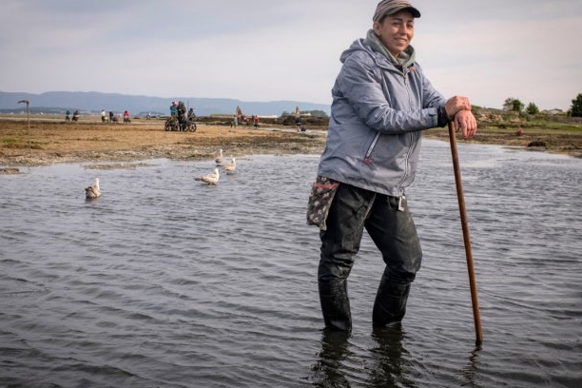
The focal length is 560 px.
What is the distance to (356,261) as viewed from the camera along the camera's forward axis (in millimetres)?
7476

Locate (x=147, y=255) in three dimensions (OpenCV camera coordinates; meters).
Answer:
(-1.93, 0.83, 7.55)

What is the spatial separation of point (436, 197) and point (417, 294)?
8.67 meters

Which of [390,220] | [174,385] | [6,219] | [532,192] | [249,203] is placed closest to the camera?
[174,385]

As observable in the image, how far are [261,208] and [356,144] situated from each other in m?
7.72

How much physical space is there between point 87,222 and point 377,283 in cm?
570

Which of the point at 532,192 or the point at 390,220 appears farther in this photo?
the point at 532,192

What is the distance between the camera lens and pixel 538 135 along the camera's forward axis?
4940cm

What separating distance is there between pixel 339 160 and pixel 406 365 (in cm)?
166

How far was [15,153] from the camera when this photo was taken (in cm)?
2127

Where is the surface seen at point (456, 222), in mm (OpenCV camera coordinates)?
(3171, 536, 10732)

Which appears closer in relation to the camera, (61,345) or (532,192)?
(61,345)

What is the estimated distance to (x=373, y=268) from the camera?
7.16m

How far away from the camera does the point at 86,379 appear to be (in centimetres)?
385

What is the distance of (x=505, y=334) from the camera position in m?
4.91

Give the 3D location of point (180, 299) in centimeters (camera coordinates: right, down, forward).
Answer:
(-113, 108, 574)

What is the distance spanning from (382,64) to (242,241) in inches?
189

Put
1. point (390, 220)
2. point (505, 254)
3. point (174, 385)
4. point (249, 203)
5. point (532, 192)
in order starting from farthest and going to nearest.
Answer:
point (532, 192), point (249, 203), point (505, 254), point (390, 220), point (174, 385)

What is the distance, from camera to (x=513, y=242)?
8.82 m

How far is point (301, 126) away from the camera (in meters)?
60.6

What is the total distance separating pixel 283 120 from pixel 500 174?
57733mm

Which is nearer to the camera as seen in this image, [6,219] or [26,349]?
[26,349]

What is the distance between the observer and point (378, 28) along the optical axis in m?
4.55
